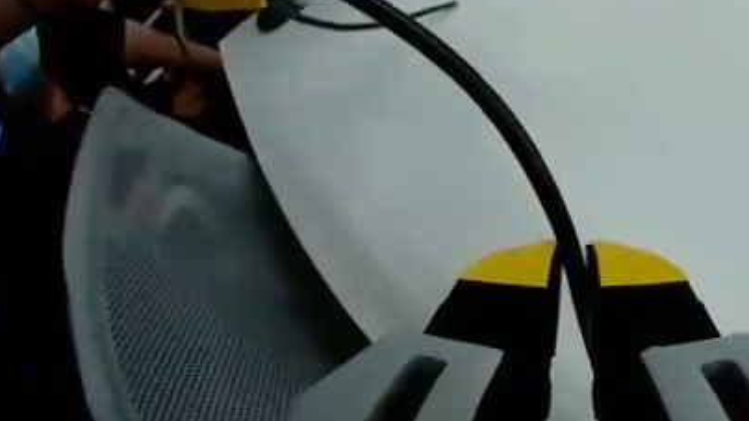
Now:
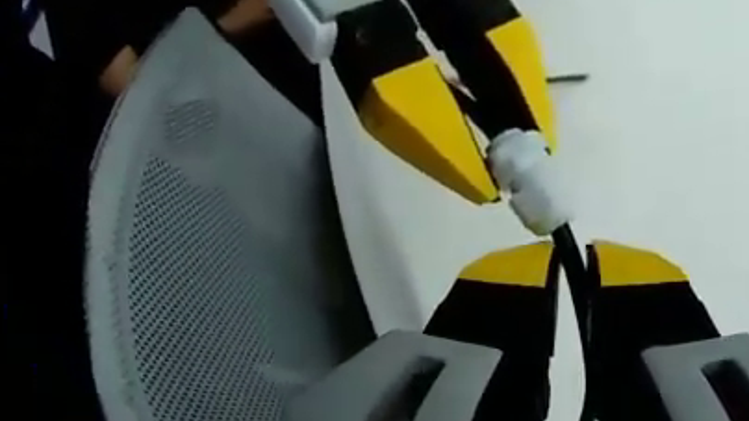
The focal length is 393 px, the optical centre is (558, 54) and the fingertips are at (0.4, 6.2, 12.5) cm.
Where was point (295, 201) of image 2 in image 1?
[244, 226]
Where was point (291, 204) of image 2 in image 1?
[241, 227]
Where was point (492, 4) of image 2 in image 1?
out of view
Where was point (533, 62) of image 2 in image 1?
out of view
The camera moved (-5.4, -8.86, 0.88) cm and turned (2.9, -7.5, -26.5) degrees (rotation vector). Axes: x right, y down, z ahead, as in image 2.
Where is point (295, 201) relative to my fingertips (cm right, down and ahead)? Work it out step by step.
In image 1: (244, 226)
Lens distortion: too large to triangulate
Depth by eye ≈ 23.9 cm
Right of the camera ≈ -20.4 cm
Down from the camera ≈ 11.4 cm
From the fingertips = (right, down, depth) − fingertips = (-20.4, 11.4, 23.9) − (0.4, 6.2, 12.5) = (-20.8, 5.2, 11.4) cm
Between the fingers? no
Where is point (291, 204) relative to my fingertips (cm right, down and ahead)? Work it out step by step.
In image 1: (241, 227)
Lens distortion: too large to triangulate
Depth by eye ≈ 23.3 cm
Right of the camera ≈ -20.3 cm
Down from the camera ≈ 11.5 cm
From the fingertips = (right, down, depth) − fingertips = (-20.3, 11.5, 23.3) − (0.4, 6.2, 12.5) = (-20.7, 5.3, 10.8) cm
Between the fingers? no
